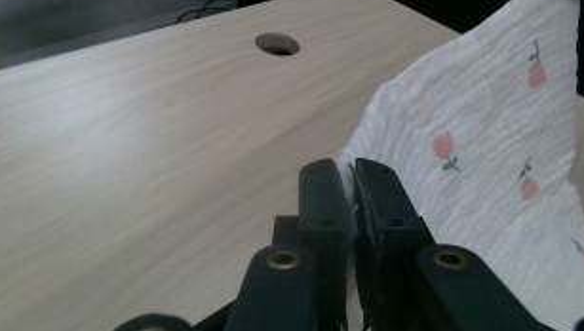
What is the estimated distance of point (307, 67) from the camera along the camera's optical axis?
0.426 m

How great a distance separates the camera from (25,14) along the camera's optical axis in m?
1.590

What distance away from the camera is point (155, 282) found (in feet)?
0.768

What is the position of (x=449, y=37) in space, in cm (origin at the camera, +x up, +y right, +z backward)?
(17.1, 21.1, -54.3)

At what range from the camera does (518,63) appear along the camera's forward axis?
0.763 feet

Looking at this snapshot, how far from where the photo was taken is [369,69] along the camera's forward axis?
444 millimetres

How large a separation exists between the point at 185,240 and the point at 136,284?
0.038 meters

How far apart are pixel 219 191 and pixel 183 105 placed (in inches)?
3.93

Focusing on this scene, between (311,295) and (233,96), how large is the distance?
32.1cm

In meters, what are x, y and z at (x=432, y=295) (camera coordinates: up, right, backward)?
(-0.021, 0.023, -0.066)

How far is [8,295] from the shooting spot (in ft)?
0.710

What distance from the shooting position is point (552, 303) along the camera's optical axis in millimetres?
257

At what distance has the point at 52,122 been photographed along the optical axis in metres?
0.310

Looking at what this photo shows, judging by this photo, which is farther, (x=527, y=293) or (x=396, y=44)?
(x=396, y=44)

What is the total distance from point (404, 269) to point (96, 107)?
314 millimetres

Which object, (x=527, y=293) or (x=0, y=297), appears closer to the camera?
(x=0, y=297)

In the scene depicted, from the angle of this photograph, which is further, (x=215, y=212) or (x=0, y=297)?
(x=215, y=212)
